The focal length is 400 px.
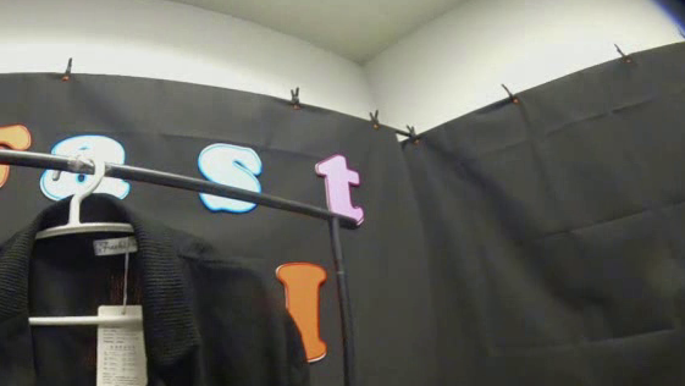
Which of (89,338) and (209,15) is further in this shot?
(209,15)

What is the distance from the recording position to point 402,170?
171.1 centimetres

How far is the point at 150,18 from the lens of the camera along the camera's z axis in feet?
6.497

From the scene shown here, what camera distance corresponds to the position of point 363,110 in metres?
2.934

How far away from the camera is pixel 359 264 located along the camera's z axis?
133.8 centimetres

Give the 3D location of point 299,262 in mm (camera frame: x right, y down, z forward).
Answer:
(-133, 243, 1200)

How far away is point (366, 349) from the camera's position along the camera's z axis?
46.72 inches

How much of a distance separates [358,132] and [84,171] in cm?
135.5

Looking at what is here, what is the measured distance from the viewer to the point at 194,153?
3.735 ft

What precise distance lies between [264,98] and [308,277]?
779 mm

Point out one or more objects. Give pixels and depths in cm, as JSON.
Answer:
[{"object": "black rail", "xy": [23, 160], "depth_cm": 31.1}]

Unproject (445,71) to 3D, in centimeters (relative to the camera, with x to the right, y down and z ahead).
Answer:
(78.3, -98.6, 258.3)

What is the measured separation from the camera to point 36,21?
1.377 m

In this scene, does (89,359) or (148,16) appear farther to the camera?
(148,16)

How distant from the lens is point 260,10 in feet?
8.470

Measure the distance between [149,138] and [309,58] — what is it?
79.93 inches

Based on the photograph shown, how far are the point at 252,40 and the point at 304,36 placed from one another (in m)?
0.572

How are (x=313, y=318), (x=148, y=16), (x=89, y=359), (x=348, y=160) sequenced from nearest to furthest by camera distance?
1. (x=89, y=359)
2. (x=313, y=318)
3. (x=348, y=160)
4. (x=148, y=16)
